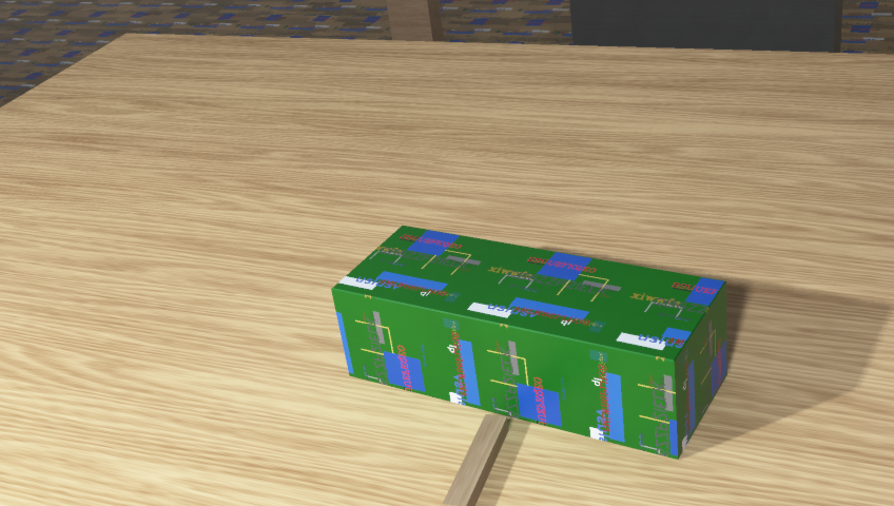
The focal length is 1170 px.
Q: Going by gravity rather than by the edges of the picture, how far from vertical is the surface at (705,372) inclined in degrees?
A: 0 degrees
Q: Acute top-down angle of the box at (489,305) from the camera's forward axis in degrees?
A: 56 degrees
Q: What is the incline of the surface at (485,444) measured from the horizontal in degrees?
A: 0 degrees
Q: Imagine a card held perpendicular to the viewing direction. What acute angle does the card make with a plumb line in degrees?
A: 30 degrees
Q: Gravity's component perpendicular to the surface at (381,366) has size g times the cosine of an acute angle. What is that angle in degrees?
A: 90 degrees
